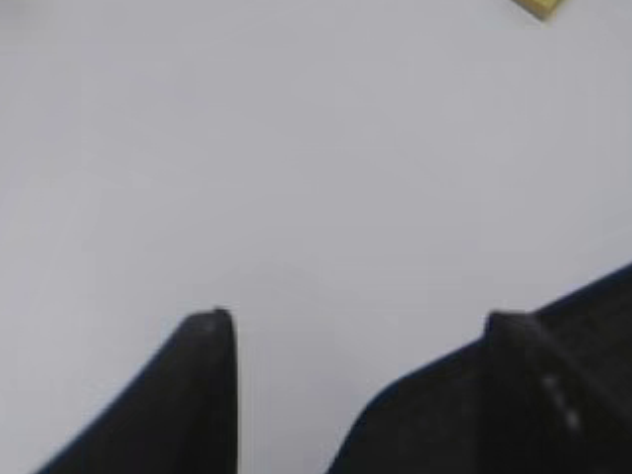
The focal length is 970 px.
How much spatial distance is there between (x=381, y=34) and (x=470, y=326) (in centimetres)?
13.7

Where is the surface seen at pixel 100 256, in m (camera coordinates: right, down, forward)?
(-0.084, 0.007, 0.388)

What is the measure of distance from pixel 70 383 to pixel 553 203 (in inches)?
8.11

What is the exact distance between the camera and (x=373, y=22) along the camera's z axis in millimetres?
435

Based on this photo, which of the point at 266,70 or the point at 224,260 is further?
the point at 266,70

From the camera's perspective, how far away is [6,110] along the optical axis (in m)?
0.41

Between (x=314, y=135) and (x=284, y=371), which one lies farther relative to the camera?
(x=314, y=135)

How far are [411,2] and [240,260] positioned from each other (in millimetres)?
147

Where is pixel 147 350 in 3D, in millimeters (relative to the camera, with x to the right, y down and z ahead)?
(-63, 42, 376)

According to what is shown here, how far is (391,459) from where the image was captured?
1.09 m

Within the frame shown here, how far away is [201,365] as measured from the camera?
4.07 inches

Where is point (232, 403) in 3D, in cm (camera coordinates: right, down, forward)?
(-1.0, 1.9, 11.5)

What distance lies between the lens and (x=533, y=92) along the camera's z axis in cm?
42.9

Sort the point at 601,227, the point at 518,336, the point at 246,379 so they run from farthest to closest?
the point at 601,227 > the point at 246,379 > the point at 518,336

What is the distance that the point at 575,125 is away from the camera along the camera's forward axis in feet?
1.39

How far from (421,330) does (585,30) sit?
166 millimetres

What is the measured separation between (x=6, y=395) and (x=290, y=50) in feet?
0.60

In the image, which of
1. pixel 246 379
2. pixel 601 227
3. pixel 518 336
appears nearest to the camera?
pixel 518 336

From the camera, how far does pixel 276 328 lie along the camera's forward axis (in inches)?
15.08

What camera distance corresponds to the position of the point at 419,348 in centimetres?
38.4

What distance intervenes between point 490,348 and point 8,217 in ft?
1.03

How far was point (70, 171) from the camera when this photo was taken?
1.309ft

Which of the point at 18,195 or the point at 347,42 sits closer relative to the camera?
the point at 18,195
